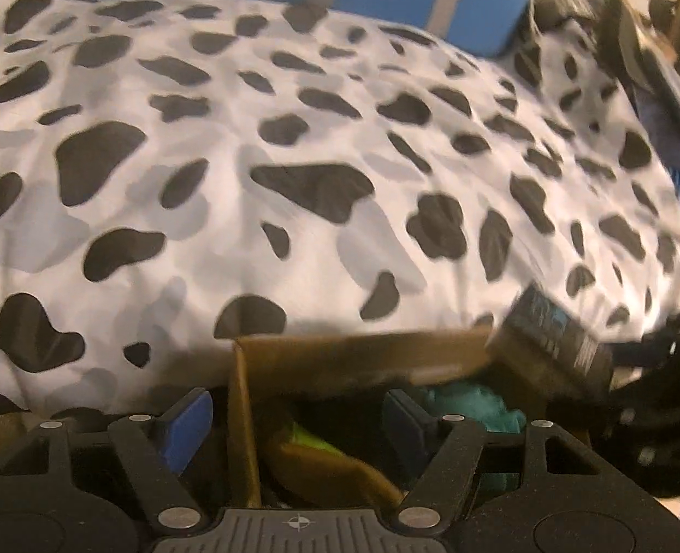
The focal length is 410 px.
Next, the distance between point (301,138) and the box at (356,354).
22.0 cm
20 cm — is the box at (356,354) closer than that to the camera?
no
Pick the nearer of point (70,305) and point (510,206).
point (70,305)
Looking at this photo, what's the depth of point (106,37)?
36.4 cm
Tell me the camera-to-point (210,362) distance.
27.5 cm
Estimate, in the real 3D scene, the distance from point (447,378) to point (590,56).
70.4 cm
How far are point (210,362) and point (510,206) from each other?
34.4 cm
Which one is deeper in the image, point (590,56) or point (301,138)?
point (590,56)
